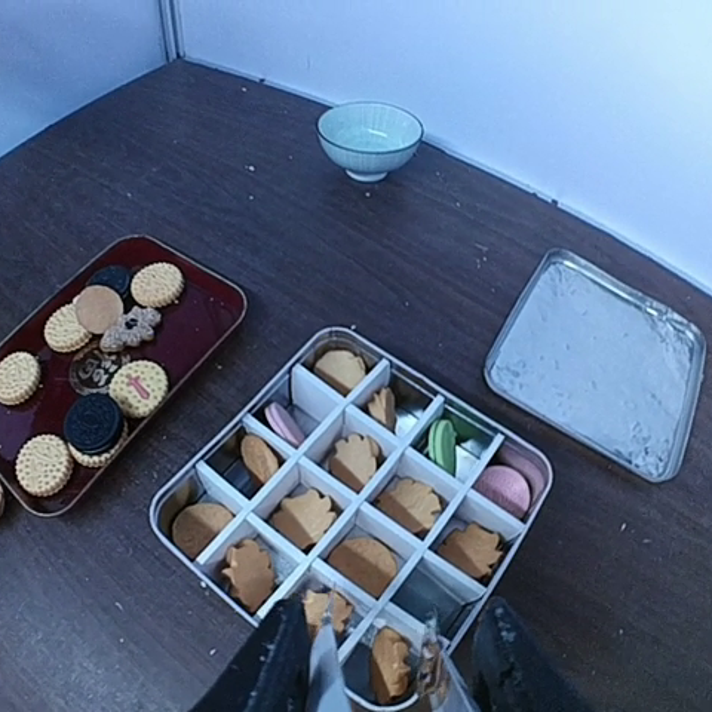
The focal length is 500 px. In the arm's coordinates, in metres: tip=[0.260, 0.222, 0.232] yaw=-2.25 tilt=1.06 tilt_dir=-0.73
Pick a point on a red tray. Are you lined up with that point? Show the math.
Red tray: pixel (208, 312)
Spot straight below the gripper: (357, 658)
Gap right in the image ≈ -0.130 m
Gap up in the image ≈ 0.259 m
Image right, in the arm's axes = (cos(yaw), sin(yaw)) = (cos(-2.25), sin(-2.25)) = (-0.628, -0.778)
Image up, in the arm's axes = (-sin(yaw), cos(yaw)) = (0.778, -0.628)
Move = gap right × image right + gap up × image up = -0.130 × (-0.628, -0.778) + 0.259 × (0.778, -0.628) = (0.283, -0.062) m
New position = tip + move = (0.260, 0.222) + (0.283, -0.062) = (0.543, 0.160) m
Distance to move = √(0.283² + (-0.062)²) = 0.290 m
Lined up (within 0.02 m)? 0.290 ≥ 0.02, so no
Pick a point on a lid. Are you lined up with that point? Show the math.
Lid: pixel (598, 359)
Spot straight below the gripper: (357, 658)
Gap right in the image ≈ 0.207 m
Gap up in the image ≈ 0.233 m
Image right, in the arm's axes = (cos(yaw), sin(yaw)) = (cos(-2.25), sin(-2.25)) = (-0.628, -0.778)
Image up, in the arm's axes = (-sin(yaw), cos(yaw)) = (0.778, -0.628)
Move = gap right × image right + gap up × image up = 0.207 × (-0.628, -0.778) + 0.233 × (0.778, -0.628) = (0.051, -0.307) m
New position = tip + move = (0.260, 0.222) + (0.051, -0.307) = (0.311, -0.085) m
Distance to move = √(0.051² + (-0.307)²) = 0.311 m
Lined up (within 0.02 m)? 0.311 ≥ 0.02, so no
